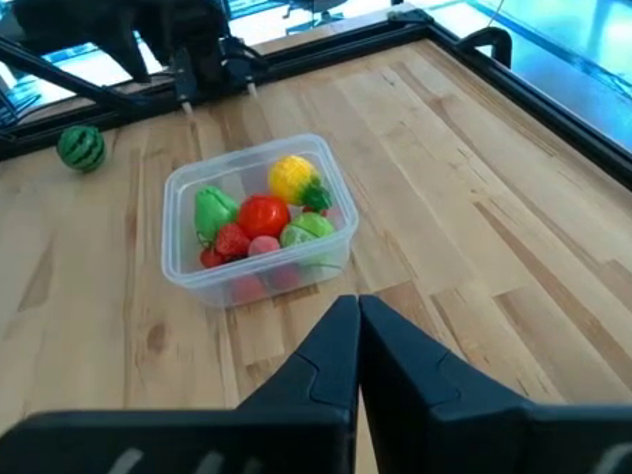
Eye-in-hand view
<question>Can you tell me whether the spot at (x=254, y=83) or the spot at (x=394, y=180) is closer to the camera?
A. the spot at (x=394, y=180)
B. the spot at (x=254, y=83)</question>
<answer>A</answer>
<question>What is the depth value of the spot at (x=145, y=89)?
A. 15 inches
B. 59 inches
C. 29 inches</question>
<answer>C</answer>
<question>Quick sanity check: the spot at (x=14, y=66) more than 17 inches out from the camera?
A. Yes
B. No</question>
<answer>A</answer>
<question>Which is further into the scene, the spot at (x=529, y=24) or the spot at (x=522, y=391)?
A. the spot at (x=529, y=24)
B. the spot at (x=522, y=391)</question>
<answer>A</answer>
<question>For this image, is the spot at (x=466, y=332) less than 5.9 inches away from the camera?
A. No
B. Yes</question>
<answer>A</answer>
